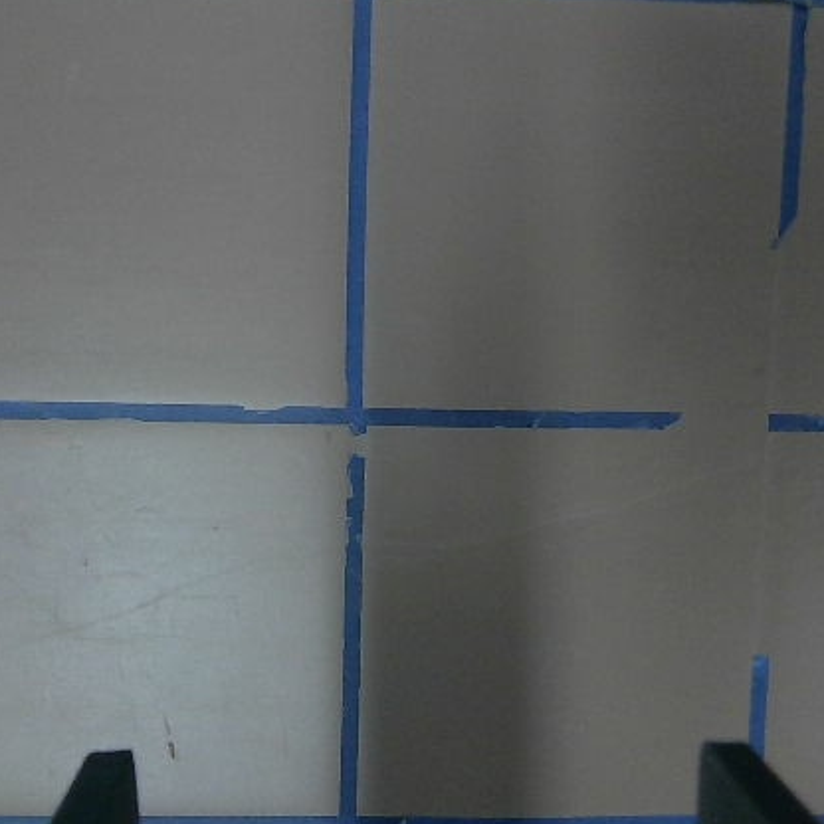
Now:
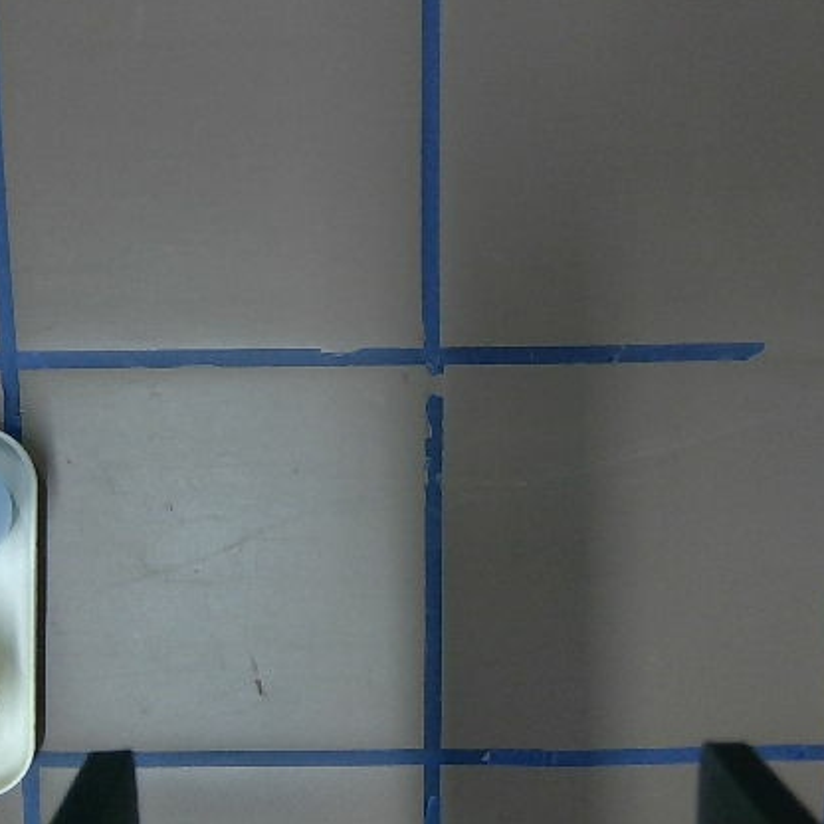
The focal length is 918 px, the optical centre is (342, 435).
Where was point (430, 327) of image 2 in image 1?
[354, 388]
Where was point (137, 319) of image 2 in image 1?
[59, 371]
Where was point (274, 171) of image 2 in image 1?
[202, 229]
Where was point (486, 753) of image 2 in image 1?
[403, 821]
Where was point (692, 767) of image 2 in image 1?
out of view
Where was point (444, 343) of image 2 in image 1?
[367, 404]
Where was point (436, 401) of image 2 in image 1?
[358, 461]
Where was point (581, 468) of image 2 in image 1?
[501, 531]
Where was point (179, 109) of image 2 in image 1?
[109, 165]
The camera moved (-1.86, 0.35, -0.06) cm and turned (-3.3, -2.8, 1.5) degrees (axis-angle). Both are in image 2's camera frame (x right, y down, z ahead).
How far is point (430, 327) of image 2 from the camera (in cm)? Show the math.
In image 1: (354, 388)
Lens distortion: small
With the camera's turn undone = (354, 388) rotated by (3.3, 2.8, -1.5) degrees = (397, 334)
Disparity in x = 397 − 430 = -33 px
Pixels from centre = 397 − 342 = 55 px
Depth = (focal length × move right − pixels from centre × move ahead) ÷ disparity = (918 × (-1.86) − 55 × (-0.06)) ÷ (-33) = (-1707.48 − (-3.3)) ÷ (-33) = -1704.18 ÷ (-33) = 51.6 cm
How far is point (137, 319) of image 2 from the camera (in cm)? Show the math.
In image 1: (59, 371)
Lens distortion: small
With the camera's turn undone = (59, 371) rotated by (3.3, 2.8, -1.5) degrees = (104, 326)
Disparity in x = 104 − 137 = -33 px
Pixels from centre = 104 − 342 = -238 px
Depth = (focal length × move right − pixels from centre × move ahead) ÷ disparity = (918 × (-1.86) − (-238) × (-0.06)) ÷ (-33) = (-1707.48 − 14.28) ÷ (-33) = -1721.76 ÷ (-33) = 52.2 cm
